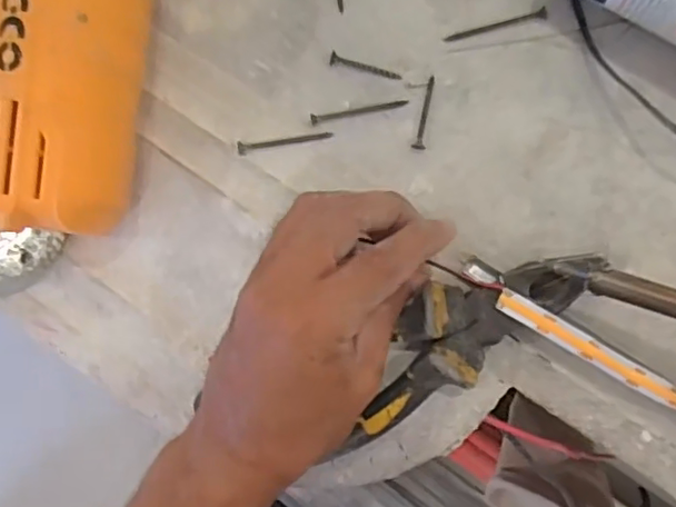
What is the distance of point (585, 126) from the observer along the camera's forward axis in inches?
12.18

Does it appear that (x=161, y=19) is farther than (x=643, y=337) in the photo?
Yes

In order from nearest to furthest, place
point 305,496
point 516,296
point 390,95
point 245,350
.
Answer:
1. point 245,350
2. point 516,296
3. point 390,95
4. point 305,496

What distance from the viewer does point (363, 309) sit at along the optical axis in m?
0.25

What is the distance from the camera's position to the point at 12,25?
27.1 cm

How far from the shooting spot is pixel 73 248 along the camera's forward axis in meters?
0.34

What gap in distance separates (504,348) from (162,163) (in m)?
0.19

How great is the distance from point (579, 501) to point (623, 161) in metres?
0.53

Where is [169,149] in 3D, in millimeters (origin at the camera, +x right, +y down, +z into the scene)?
(-86, -53, 335)

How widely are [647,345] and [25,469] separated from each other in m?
1.92

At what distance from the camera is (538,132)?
312 mm

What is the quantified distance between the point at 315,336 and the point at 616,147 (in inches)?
6.91

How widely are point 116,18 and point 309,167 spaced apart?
11.0cm

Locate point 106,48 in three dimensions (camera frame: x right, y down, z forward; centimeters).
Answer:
(-10.2, -9.0, 28.7)

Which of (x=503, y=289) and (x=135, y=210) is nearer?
(x=503, y=289)

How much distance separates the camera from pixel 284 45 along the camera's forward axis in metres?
0.33

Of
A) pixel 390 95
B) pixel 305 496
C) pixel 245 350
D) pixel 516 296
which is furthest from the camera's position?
pixel 305 496

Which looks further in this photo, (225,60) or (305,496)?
(305,496)

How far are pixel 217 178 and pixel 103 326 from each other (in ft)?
0.32

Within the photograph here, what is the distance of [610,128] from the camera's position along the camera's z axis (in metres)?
0.31

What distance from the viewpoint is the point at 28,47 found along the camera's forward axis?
0.888 feet

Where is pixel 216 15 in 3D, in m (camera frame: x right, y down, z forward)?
(-0.062, -0.122, 0.333)

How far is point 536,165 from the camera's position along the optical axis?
31.2 cm
